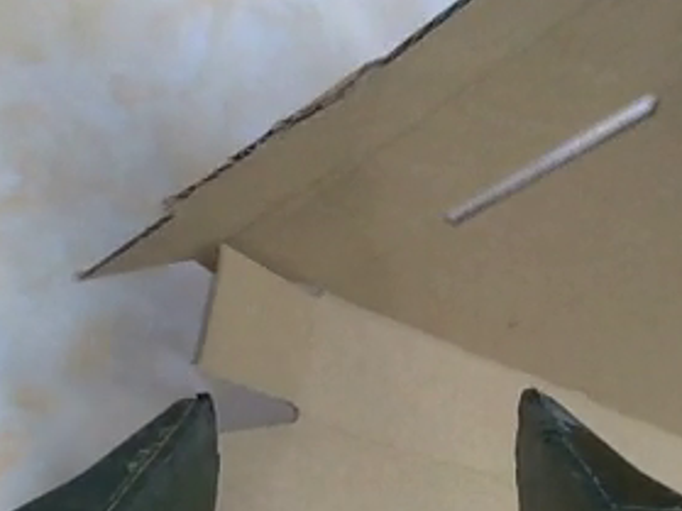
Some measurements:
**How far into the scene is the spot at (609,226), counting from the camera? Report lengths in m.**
Close to 0.190 m.

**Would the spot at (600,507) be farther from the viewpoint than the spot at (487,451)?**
No.

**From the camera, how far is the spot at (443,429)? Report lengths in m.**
It's 0.245 m away.

